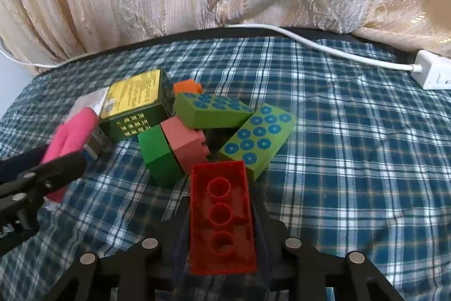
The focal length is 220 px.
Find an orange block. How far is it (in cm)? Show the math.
Position in the image: (188, 86)
Edges: (173, 87), (201, 86)
Span in pixels = sqrt((201 - 173)^2 + (87 - 86)^2) = 28 px
Actual span: about 2.5 cm
Depth = focal length * actual span / span in pixels = 220 * 2.5 / 28 = 19.6 cm
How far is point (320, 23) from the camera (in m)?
0.249
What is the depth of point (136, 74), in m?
0.279
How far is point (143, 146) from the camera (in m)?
0.143
